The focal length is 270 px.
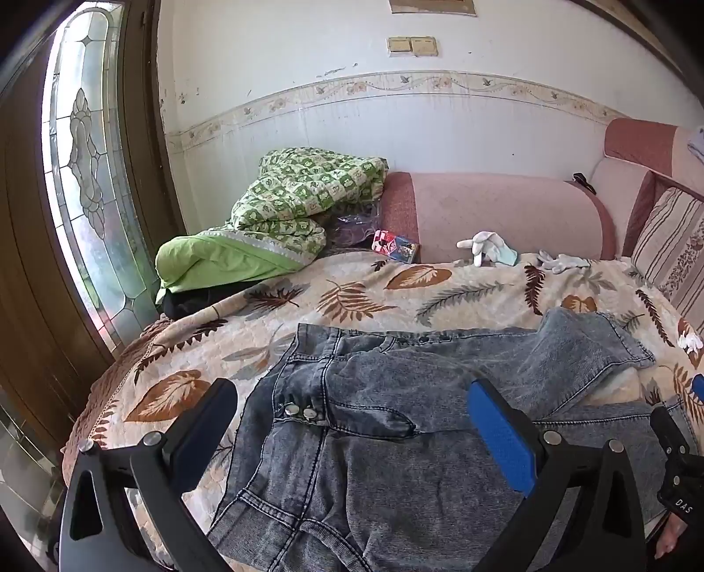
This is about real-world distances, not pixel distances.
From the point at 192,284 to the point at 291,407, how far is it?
0.443 metres

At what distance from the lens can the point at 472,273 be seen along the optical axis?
591 millimetres

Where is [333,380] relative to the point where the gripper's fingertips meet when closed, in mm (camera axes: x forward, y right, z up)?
(168, -19, -54)

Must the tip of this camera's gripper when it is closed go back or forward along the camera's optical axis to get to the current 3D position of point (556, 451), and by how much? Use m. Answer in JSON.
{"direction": "back", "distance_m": 0.077}

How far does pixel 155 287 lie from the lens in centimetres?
87.2

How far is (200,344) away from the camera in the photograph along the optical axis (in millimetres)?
454

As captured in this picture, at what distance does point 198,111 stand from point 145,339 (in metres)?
0.986

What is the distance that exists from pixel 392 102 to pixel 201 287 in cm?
83.9

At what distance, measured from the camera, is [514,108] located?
64.9 centimetres

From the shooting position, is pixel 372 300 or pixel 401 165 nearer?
pixel 372 300

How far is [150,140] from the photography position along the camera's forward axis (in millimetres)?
721

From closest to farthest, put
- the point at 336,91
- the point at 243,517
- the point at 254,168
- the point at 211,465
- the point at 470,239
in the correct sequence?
the point at 243,517 → the point at 211,465 → the point at 470,239 → the point at 336,91 → the point at 254,168

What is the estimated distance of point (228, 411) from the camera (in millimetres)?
93

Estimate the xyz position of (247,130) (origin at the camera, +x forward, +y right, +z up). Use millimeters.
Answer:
(850, -404, 676)

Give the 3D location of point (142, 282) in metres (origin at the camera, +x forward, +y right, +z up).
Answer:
(0.809, -0.797, 0.077)

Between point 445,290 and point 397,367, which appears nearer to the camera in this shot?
point 397,367

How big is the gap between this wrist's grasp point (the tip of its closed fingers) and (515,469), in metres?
0.089

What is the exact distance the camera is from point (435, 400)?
0.834 ft

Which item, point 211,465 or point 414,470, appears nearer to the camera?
point 414,470

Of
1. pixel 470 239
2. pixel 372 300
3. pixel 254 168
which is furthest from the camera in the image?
pixel 254 168

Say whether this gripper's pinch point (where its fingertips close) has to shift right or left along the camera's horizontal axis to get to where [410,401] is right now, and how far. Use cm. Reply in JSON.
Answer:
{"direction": "right", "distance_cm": 6.2}

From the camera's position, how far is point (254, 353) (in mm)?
428

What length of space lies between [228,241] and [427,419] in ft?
1.743

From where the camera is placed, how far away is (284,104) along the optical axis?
2.567 feet

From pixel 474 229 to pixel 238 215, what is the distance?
1.959 feet

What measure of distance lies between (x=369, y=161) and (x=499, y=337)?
0.573 metres

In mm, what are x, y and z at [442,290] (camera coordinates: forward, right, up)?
(535, 190, 25)
